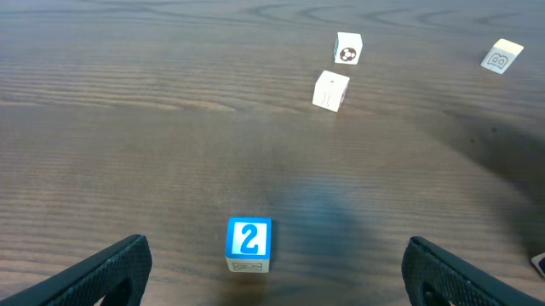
Right now, the cube located at (349, 43) is 33 cm from the gripper tips.
The axial distance from the jaws to the block located at (249, 229) is 8 cm.
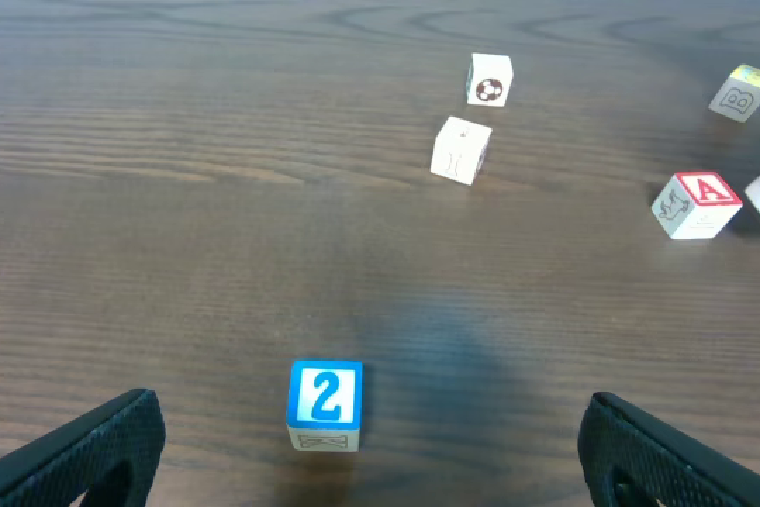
Right now, the cube located at (745, 90) is 43 cm from the gripper tips.
The axial distance from the jaws to the block located at (325, 379) is 8 cm.
